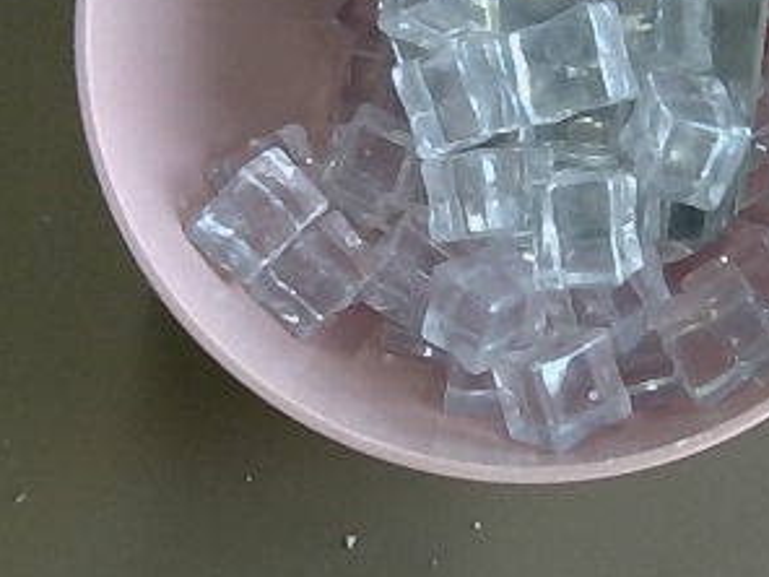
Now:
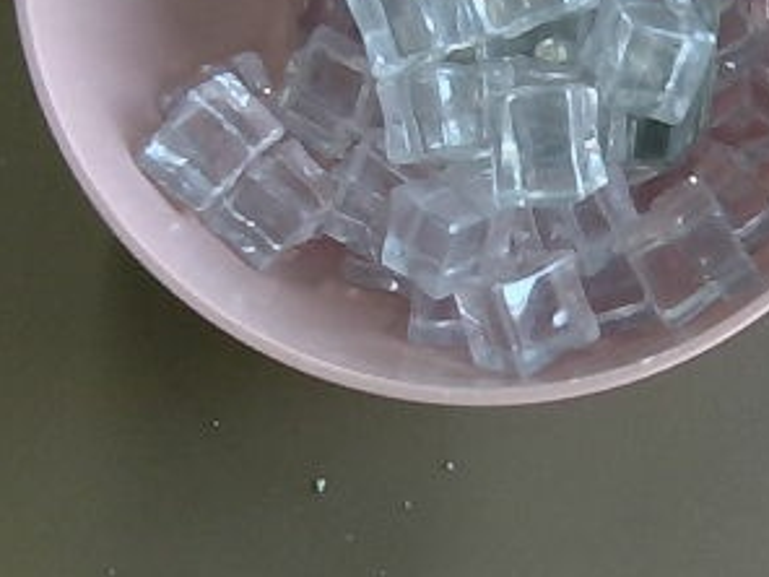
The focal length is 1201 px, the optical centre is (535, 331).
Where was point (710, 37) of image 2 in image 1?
[746, 131]
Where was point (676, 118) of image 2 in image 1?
[711, 204]
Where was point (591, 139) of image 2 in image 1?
[628, 222]
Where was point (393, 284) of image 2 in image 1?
[428, 351]
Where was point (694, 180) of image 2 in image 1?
[726, 260]
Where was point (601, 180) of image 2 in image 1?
[637, 262]
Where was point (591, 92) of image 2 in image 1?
[630, 180]
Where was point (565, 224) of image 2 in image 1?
[600, 302]
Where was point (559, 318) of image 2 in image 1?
[594, 394]
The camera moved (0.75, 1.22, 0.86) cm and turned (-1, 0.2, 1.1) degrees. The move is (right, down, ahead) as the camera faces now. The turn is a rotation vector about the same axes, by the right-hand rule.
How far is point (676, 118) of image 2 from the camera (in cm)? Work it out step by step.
Match in image 1: (711, 204)
Lens distortion: small
Without the rotation = (711, 204) rotated by (1, -0.2, -1.1) degrees = (704, 180)
Parallax in y = 180 - 118 = 62 px
Pixels from centre = 180 - 331 = -151 px
Depth = (focal length × move down - pixels from centre × move ahead) / parallax = (1201 × 1.22 - (-151) × 0.86) / 62 = (1465.22 - (-129.86)) / 62 = 1595.08 / 62 = 25.7 cm
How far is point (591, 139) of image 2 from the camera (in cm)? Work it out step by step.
Match in image 1: (628, 222)
Lens distortion: small
Without the rotation = (628, 222) rotated by (1, -0.2, -1.1) degrees = (622, 199)
Parallax in y = 199 - 139 = 60 px
Pixels from centre = 199 - 331 = -132 px
Depth = (focal length × move down - pixels from centre × move ahead) / parallax = (1201 × 1.22 - (-132) × 0.86) / 60 = (1465.22 - (-113.52)) / 60 = 1578.74 / 60 = 26.3 cm
